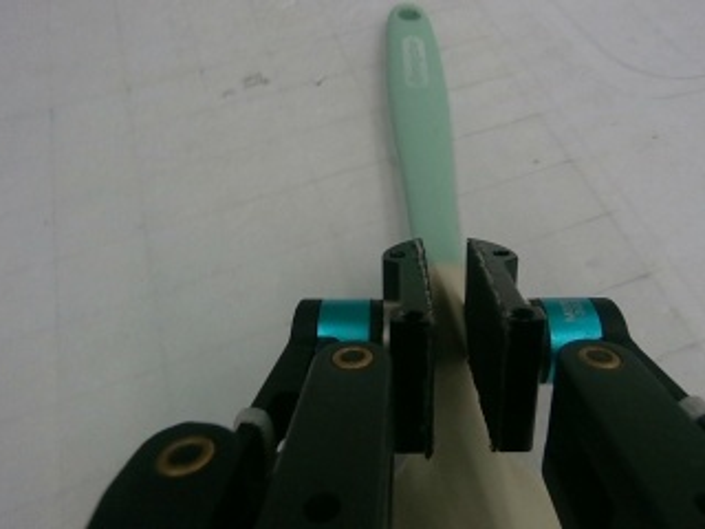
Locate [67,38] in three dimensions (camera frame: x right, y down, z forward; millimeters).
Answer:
(-98, -78, 175)

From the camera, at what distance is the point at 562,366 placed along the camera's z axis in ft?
0.21

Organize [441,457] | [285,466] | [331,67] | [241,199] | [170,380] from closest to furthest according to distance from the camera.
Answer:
[285,466] → [441,457] → [170,380] → [241,199] → [331,67]

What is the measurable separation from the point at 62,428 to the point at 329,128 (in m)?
0.10

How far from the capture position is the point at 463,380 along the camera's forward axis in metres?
0.09

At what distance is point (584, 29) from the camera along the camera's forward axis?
6.13 inches

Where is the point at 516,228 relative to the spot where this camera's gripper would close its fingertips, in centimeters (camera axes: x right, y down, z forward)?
(2.4, -1.6, 1.0)

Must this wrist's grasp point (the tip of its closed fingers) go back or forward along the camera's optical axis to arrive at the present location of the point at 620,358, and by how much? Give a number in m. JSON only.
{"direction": "back", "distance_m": 0.049}

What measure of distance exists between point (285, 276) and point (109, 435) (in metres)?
0.05

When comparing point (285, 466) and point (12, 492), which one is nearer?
point (285, 466)

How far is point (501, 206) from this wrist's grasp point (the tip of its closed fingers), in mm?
33

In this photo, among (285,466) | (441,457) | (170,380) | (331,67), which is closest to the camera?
(285,466)

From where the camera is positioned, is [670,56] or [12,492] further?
[670,56]

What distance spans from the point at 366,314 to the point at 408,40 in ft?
0.37

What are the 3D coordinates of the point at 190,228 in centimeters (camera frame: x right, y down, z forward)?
(-4.2, -1.0, 13.1)

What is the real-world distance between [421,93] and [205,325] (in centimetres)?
9.0

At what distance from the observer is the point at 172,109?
15.3cm

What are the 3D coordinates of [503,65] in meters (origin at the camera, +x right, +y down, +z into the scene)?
(0.049, -0.064, 0.150)

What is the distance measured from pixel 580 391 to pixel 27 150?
0.16 metres

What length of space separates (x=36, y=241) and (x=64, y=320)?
0.089 ft

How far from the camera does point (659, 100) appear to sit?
0.453 feet

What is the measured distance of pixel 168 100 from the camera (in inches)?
6.12

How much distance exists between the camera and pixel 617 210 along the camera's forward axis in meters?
0.12

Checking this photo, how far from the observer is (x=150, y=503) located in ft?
0.16

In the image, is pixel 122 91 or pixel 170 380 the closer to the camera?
pixel 170 380

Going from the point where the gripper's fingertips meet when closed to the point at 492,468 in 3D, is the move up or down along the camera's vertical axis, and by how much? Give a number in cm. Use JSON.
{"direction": "down", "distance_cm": 2.9}

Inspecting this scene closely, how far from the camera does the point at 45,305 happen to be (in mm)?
124
